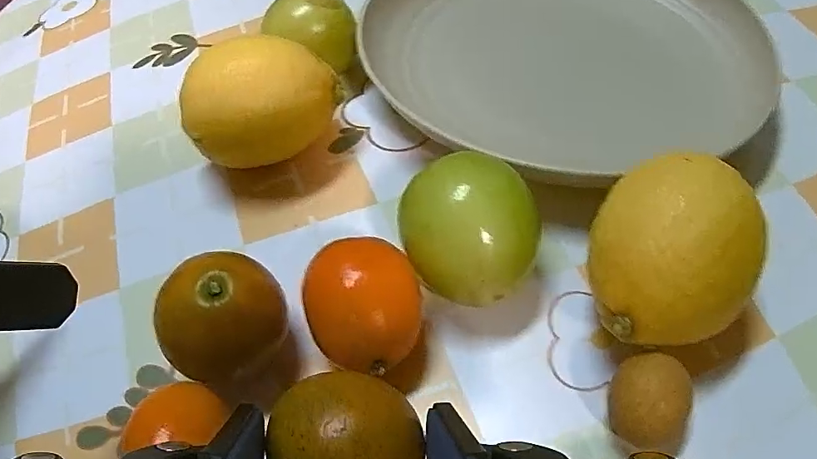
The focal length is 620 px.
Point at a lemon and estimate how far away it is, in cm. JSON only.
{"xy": [255, 96], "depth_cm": 23.0}
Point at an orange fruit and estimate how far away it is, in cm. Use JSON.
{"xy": [362, 295], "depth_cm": 18.7}
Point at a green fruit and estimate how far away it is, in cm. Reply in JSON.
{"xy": [467, 216], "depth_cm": 18.8}
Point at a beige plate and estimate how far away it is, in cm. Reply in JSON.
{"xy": [574, 55], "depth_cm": 27.0}
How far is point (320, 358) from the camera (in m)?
0.21
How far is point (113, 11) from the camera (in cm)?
38.8
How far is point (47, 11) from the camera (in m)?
0.42
